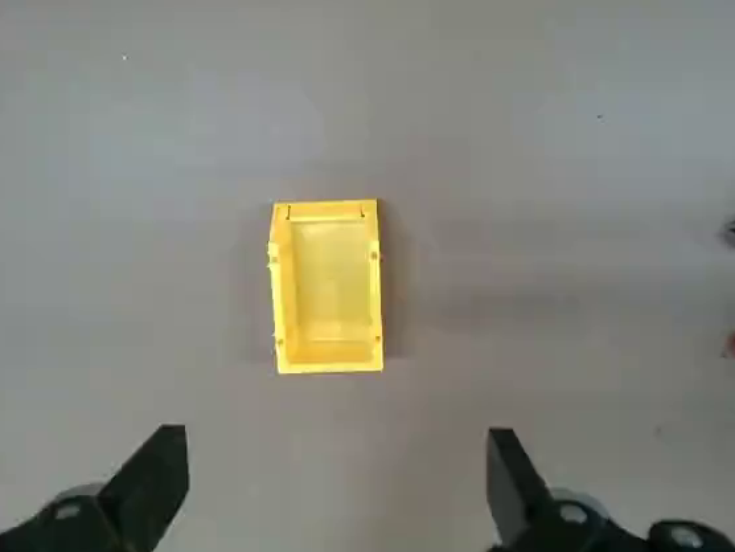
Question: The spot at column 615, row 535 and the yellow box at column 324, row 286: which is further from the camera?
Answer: yellow box at column 324, row 286

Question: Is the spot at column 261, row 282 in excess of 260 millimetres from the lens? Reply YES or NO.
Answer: YES

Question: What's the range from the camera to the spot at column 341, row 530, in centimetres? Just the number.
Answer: 67.2

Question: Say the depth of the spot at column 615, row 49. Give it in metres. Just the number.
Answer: 0.554

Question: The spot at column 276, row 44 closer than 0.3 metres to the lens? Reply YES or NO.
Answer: NO

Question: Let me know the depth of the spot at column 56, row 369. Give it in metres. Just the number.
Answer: 0.631

